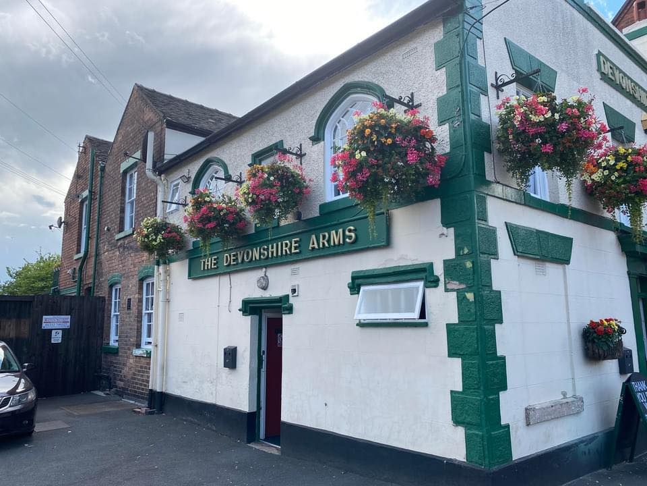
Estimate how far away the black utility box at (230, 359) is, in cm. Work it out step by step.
Edge pixels: (230, 346), (229, 369)
Actual size ≈ 40.7 cm
Size in the image = sqrt((230 - 229)^2 + (369 - 346)^2) = 23 px
Focal length ≈ 510 px
Depth = focal length * actual size / size in the image = 510 * 40.7 / 23 = 902.5 cm
